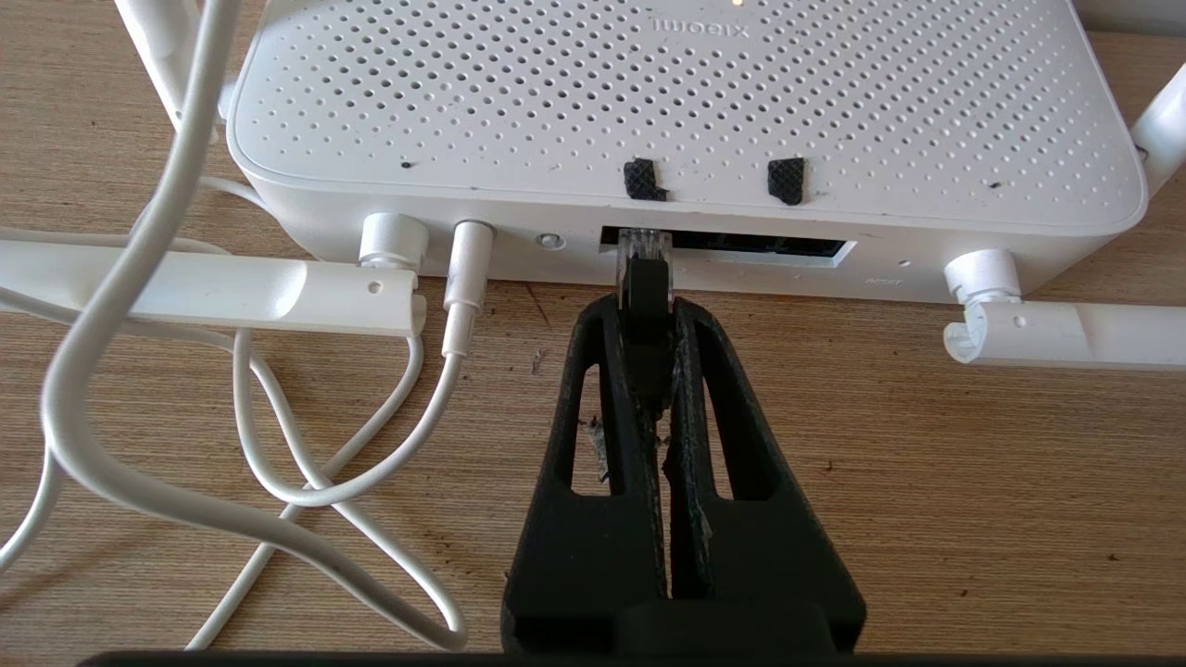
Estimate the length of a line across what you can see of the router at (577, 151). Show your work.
Physical size ≈ 19.5 cm
Edge pixels: (230, 151), (1135, 151)
Apparent size = 1135 - 230 = 905 px
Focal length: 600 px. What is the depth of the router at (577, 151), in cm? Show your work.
Distance = focal length × physical size / apparent size = 600 × 19.5 / 905 = 12.9 cm
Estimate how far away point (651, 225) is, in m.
0.123
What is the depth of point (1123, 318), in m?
0.125
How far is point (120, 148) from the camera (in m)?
0.155
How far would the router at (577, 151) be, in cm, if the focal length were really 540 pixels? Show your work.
Distance = focal length × physical size / apparent size = 540 × 19.5 / 905 = 11.6 cm
